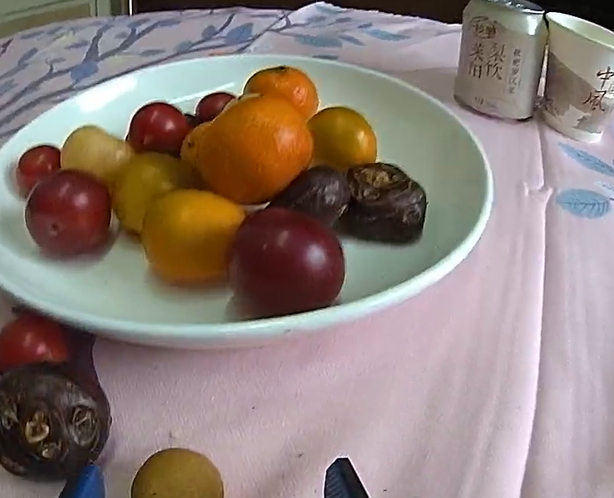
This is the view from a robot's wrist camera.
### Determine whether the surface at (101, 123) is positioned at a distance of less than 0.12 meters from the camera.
No

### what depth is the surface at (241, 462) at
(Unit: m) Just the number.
0.150

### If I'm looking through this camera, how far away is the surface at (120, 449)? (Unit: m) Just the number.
0.150

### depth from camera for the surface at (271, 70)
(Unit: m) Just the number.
0.283

